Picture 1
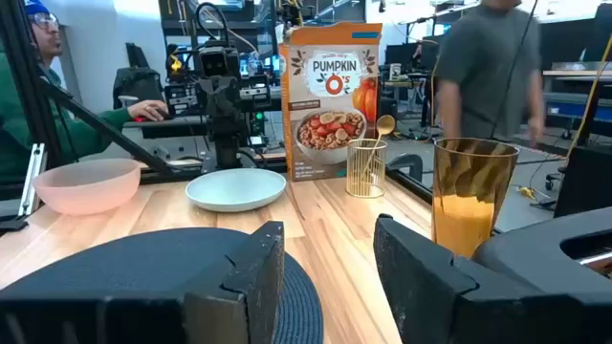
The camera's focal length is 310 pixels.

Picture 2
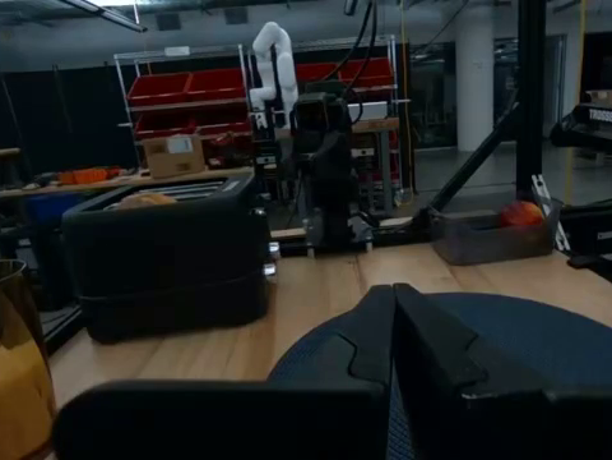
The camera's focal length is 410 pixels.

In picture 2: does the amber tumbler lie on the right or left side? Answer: left
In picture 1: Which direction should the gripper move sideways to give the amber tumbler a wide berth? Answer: left
